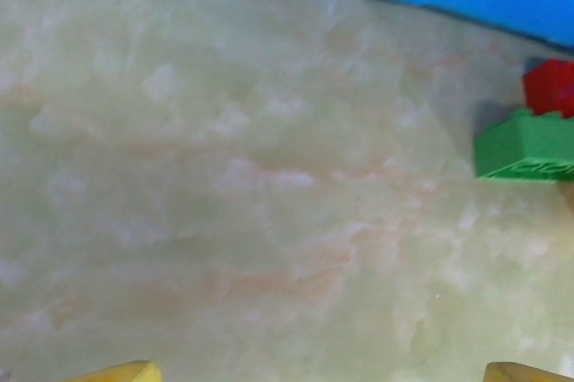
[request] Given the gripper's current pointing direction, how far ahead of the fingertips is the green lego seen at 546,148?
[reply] roughly 11.1 cm
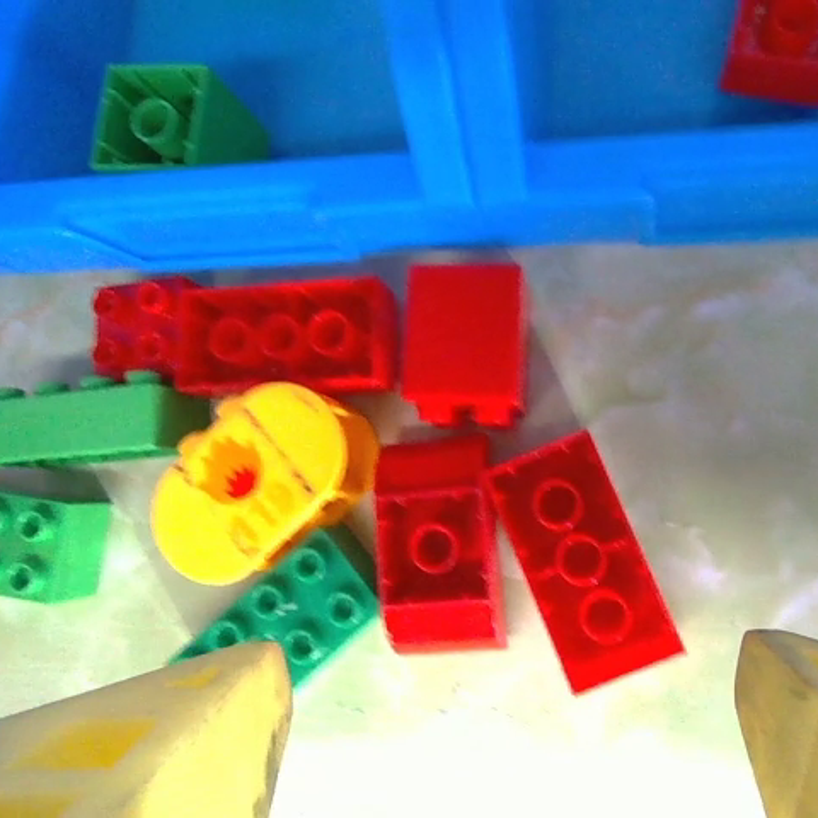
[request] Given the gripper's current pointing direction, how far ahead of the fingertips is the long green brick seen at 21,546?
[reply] roughly 10.0 cm
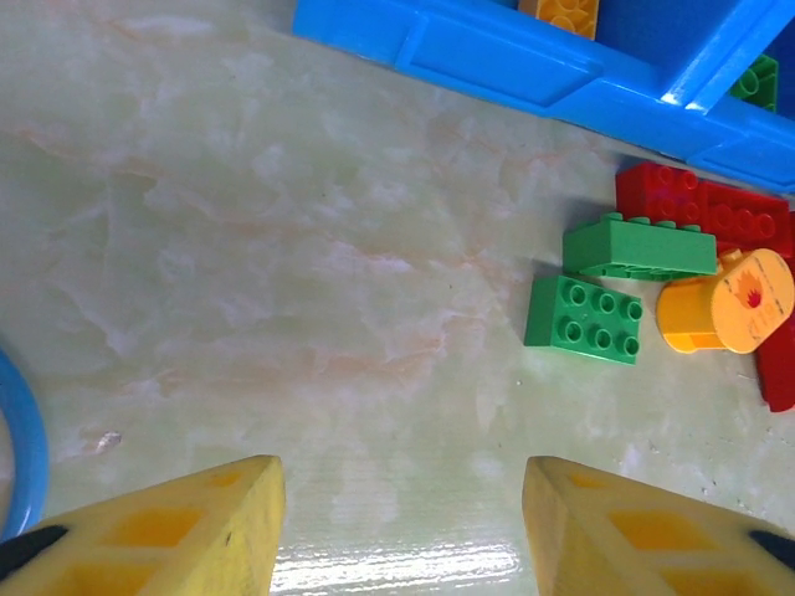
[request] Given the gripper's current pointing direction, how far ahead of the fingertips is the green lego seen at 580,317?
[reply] roughly 11.5 cm
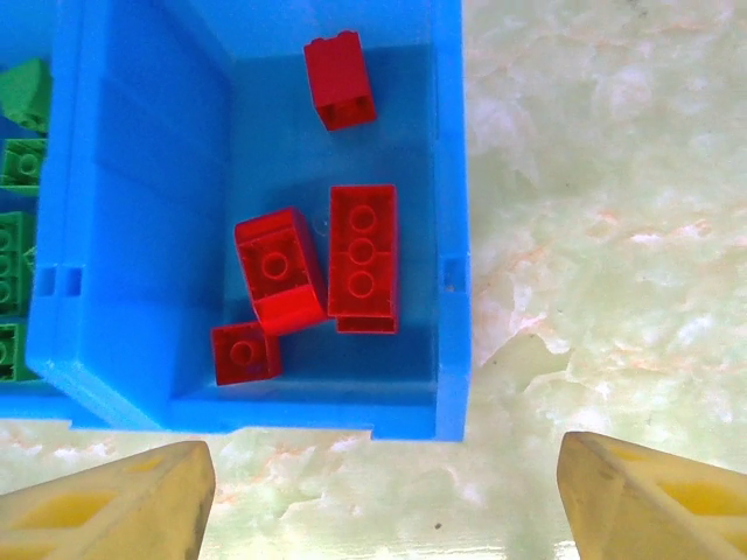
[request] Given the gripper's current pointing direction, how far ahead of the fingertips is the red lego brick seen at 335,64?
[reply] roughly 20.6 cm
